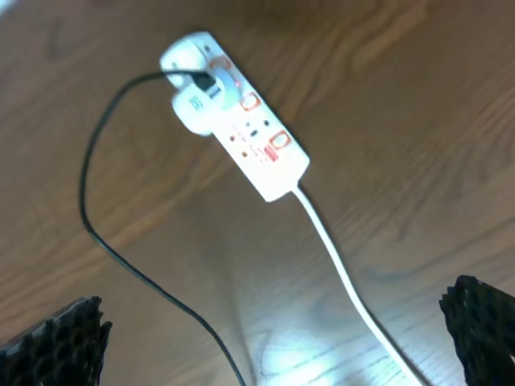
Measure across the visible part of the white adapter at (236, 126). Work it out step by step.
Physical size ≈ 20.7 cm
Endpoints: (171, 47), (290, 191)
Size in pixels = √((290 - 171)² + (191 - 47)²) = 187 px
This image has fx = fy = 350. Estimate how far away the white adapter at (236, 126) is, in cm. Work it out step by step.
Distance = focal length · physical size / size in pixels = 350 · 20.7 / 187 = 38.7 cm
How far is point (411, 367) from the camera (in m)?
0.376
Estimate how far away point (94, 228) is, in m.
0.426
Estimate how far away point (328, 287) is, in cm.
38.9
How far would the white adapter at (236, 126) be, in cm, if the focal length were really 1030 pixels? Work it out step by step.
Distance = focal length · physical size / size in pixels = 1030 · 20.7 / 187 = 114.0 cm
